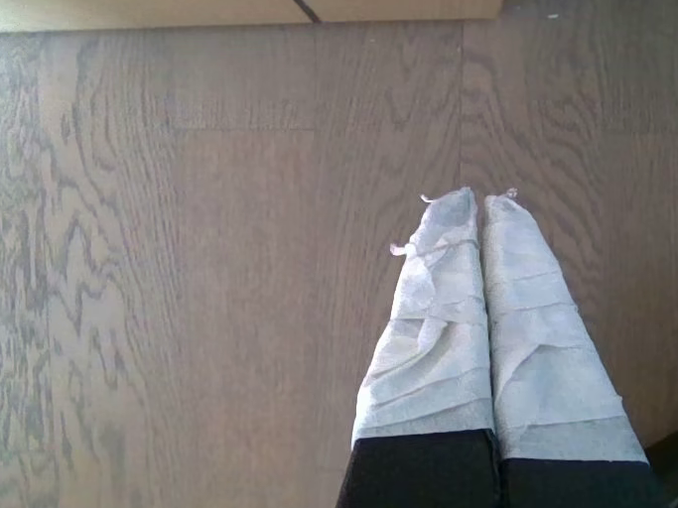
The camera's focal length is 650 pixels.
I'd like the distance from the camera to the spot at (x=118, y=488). 66.3 cm
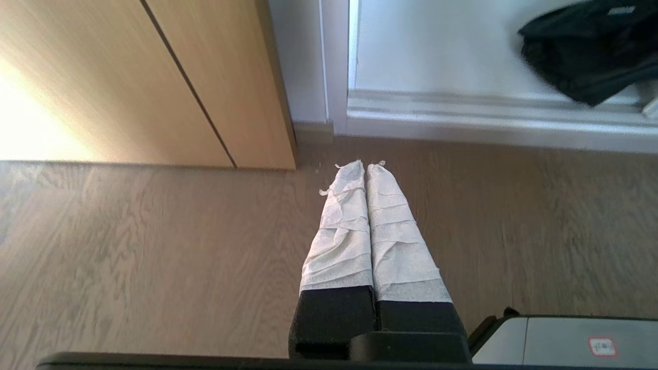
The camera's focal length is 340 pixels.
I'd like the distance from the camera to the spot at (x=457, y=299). 70.3 cm
